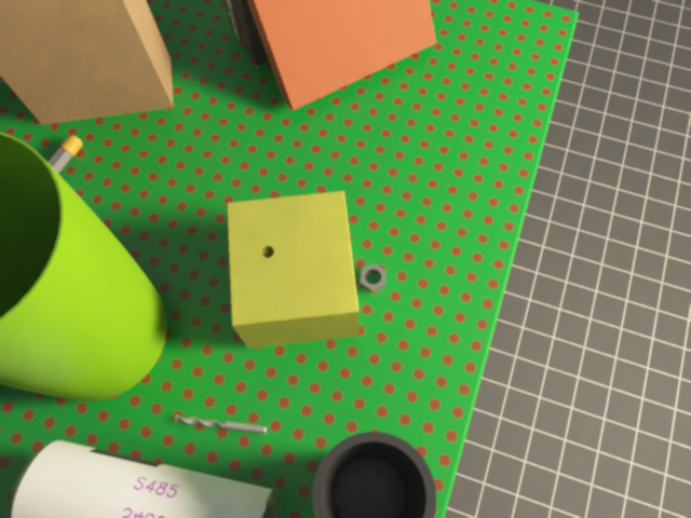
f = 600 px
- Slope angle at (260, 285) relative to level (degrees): 0
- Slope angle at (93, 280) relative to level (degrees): 90
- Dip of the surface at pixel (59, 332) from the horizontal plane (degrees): 90
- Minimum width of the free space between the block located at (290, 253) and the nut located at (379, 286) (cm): 0.5
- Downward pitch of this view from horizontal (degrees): 69
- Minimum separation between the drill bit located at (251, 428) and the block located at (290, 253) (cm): 4.7
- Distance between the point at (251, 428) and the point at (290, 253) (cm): 11.0
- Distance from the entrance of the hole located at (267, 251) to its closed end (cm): 1.1
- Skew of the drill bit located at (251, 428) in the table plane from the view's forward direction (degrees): 81
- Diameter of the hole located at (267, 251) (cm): 0.7
